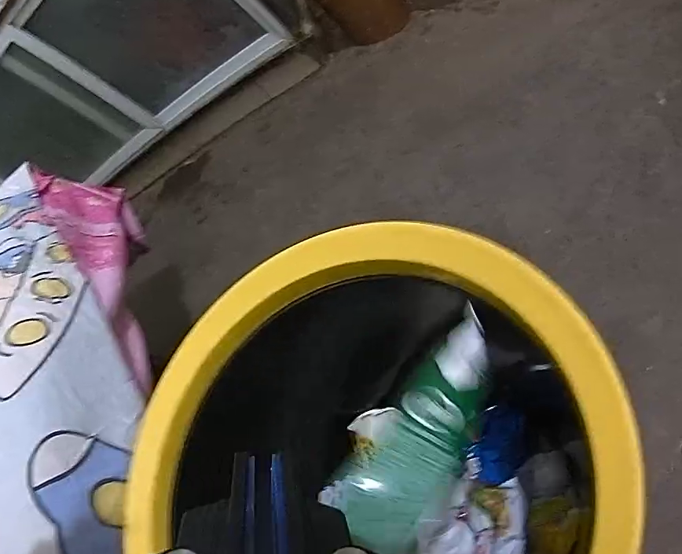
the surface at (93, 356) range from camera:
17 inches
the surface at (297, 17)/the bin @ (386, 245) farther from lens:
the surface at (297, 17)
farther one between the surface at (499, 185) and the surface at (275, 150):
the surface at (275, 150)
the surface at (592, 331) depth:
7 inches
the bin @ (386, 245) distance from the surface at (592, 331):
4 inches
